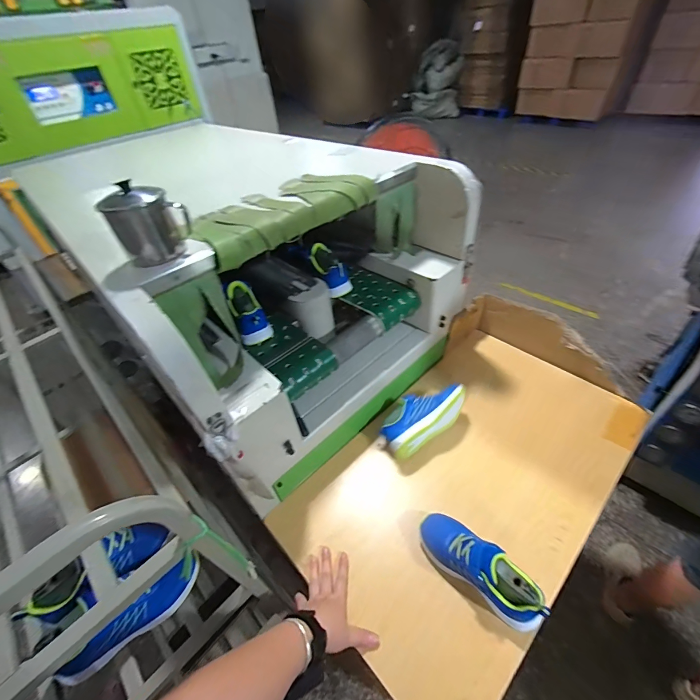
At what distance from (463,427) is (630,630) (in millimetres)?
894

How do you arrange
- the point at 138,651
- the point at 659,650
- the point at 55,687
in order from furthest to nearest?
the point at 659,650 > the point at 138,651 > the point at 55,687

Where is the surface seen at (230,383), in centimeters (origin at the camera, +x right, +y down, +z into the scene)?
(-20.5, 5.8, 58.8)

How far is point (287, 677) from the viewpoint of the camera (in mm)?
432

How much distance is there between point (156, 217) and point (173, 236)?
35 millimetres

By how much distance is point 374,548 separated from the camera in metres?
0.67

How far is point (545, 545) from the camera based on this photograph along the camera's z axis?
0.63 m

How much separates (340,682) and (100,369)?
4.124ft

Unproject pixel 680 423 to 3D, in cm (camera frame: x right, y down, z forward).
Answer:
(107.6, 23.9, 111.4)

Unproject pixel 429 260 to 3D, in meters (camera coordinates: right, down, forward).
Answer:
(0.196, -0.222, 0.844)

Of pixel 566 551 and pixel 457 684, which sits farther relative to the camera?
pixel 566 551

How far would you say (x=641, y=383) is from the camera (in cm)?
173.8

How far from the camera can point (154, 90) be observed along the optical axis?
1.52 m

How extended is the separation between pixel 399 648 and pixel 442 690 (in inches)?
2.99

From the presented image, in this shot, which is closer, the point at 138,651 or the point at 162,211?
the point at 162,211

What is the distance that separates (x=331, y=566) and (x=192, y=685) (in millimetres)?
318

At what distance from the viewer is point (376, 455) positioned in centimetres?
80.5

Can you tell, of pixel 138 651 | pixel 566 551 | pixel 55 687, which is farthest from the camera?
pixel 138 651

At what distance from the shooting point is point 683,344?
1.44 m

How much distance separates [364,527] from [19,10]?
2.21 metres

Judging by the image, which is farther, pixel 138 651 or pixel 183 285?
pixel 138 651

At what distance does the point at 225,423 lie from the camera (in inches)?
20.83

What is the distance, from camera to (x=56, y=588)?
1.667ft
